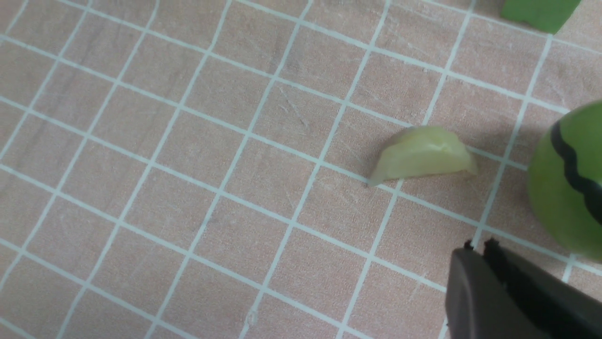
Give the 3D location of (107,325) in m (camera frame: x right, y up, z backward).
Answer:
(-0.115, -0.084, -0.244)

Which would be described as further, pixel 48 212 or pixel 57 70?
pixel 57 70

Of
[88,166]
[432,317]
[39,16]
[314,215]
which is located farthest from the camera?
[39,16]

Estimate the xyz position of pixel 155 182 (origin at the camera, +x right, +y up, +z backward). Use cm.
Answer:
(-9.5, -0.3, -26.2)

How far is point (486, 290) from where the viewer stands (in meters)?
0.089

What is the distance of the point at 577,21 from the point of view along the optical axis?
0.258 metres

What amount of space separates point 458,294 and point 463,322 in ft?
0.033

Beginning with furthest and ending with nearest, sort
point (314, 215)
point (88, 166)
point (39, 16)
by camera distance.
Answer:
point (39, 16) → point (88, 166) → point (314, 215)

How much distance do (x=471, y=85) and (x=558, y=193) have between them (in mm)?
95

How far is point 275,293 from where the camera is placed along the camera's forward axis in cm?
23.8

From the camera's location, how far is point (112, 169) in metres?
0.267

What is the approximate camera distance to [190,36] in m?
0.284

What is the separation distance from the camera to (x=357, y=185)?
0.813 ft

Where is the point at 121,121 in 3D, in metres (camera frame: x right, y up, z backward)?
(-0.121, 0.036, -0.274)

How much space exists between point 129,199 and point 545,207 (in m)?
0.227

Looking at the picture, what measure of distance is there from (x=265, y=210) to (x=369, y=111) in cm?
8.6

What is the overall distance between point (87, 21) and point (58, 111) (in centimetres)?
6.7

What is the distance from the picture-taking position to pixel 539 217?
206 mm

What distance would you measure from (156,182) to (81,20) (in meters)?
0.133

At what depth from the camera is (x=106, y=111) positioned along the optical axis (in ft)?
0.909

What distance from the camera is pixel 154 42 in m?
0.286

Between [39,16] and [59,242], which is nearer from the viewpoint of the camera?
[59,242]

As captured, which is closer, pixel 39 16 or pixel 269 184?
pixel 269 184
